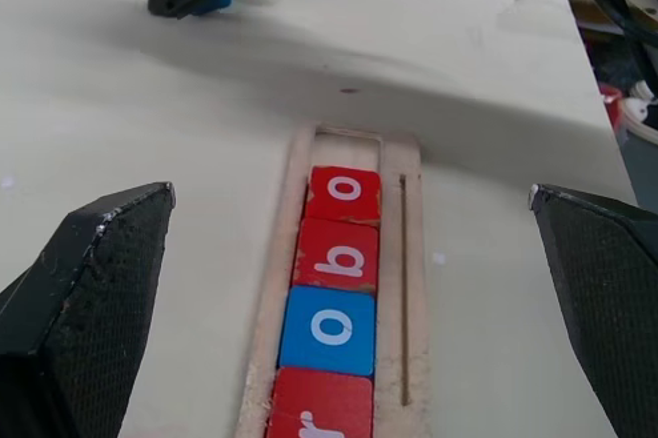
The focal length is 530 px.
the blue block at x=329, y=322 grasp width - 3.1 centimeters
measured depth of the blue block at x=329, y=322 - 18.1 centimeters
